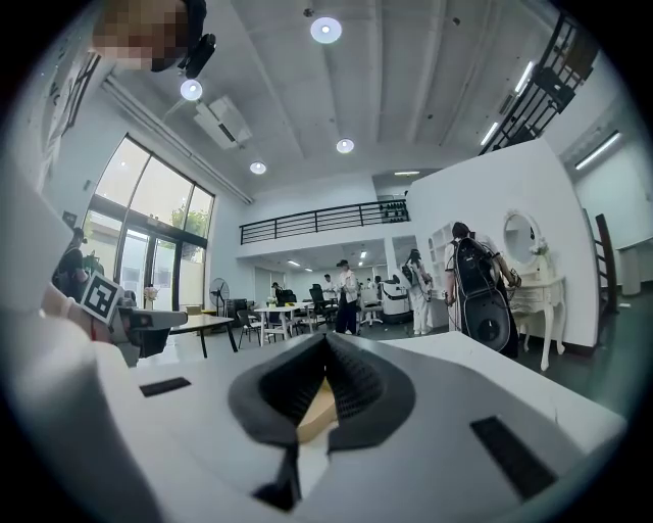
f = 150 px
Q1. Determine whether pixel (x=419, y=181) is positioned farther from the camera than pixel (x=379, y=227). True or false?
A1. false

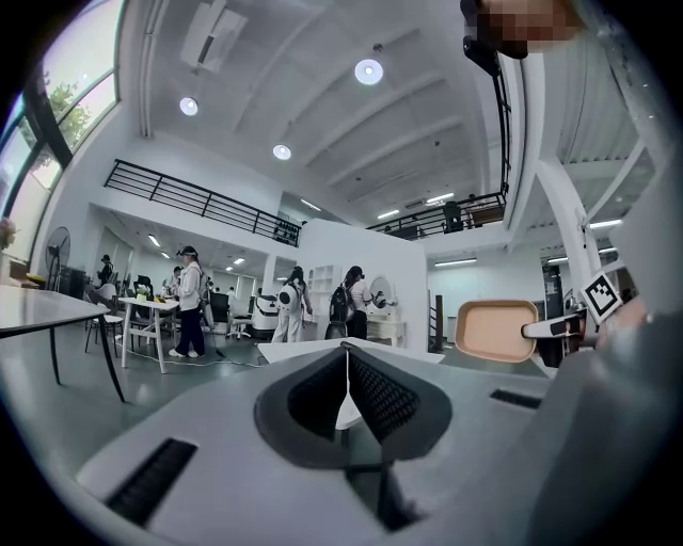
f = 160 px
Q2. Determine whether pixel (x=423, y=186) is positioned farther from the camera than pixel (x=242, y=326). True or false?
A2. true

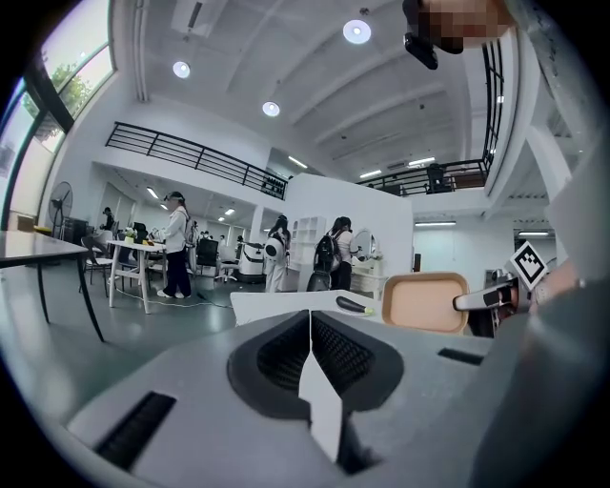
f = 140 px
Q3. Determine whether pixel (x=282, y=122) is positioned farther from the camera than pixel (x=379, y=193). True or false?
A3. true

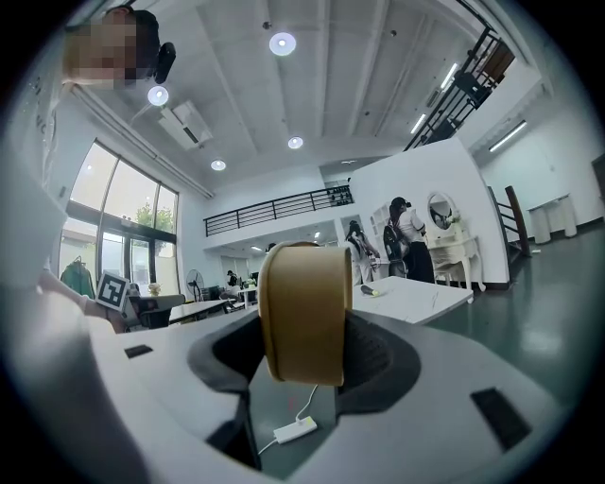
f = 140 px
Q4. Determine whether pixel (x=417, y=153) is positioned farther from the camera than pixel (x=382, y=175). True or false?
A4. false

